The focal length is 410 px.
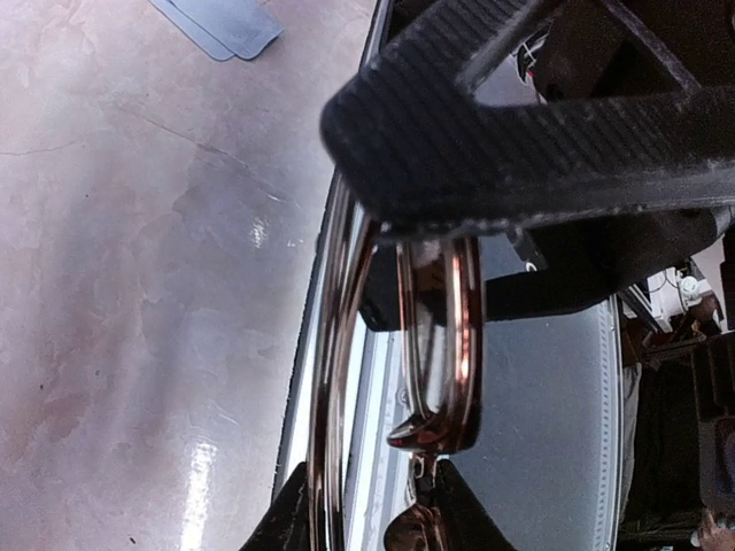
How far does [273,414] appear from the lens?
0.663 ft

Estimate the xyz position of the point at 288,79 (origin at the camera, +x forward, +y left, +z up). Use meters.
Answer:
(0.268, 0.058, 0.143)

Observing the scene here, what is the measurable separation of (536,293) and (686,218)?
2.11 inches

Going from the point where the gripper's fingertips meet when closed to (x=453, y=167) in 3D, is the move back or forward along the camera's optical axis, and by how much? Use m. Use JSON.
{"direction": "back", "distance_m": 0.059}

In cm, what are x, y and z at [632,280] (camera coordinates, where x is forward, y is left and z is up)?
(11.3, -8.6, -0.1)

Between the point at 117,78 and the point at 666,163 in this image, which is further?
the point at 117,78

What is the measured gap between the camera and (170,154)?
19.8cm

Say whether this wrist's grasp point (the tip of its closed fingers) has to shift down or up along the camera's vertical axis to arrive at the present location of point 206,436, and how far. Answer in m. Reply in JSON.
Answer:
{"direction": "down", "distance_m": 0.027}

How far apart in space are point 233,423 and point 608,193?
7.65 inches

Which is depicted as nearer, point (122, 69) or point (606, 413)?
point (122, 69)

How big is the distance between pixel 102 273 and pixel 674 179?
20.4cm

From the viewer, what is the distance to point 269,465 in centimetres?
19.2

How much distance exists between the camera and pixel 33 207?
0.473 ft

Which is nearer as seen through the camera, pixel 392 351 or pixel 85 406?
pixel 85 406

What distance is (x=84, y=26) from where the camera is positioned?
17.1 cm

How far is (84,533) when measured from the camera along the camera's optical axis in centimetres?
12.3

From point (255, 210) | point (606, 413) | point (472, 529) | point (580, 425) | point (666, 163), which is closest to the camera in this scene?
point (666, 163)

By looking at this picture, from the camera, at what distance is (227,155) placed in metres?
0.223

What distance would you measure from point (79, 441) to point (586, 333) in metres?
0.557

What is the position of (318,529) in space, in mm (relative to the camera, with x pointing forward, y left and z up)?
(75, 11, -55)

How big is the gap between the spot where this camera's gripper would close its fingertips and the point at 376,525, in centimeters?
16.1

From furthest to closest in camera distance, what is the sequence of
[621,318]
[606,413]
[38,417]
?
[621,318] → [606,413] → [38,417]

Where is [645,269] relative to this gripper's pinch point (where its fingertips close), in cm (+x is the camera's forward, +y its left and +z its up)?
(1.1, -8.4, 5.3)

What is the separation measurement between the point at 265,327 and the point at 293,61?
0.662 ft

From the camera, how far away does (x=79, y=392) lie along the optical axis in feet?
0.468

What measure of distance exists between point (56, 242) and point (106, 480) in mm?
111

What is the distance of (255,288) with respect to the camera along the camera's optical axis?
21.5 centimetres
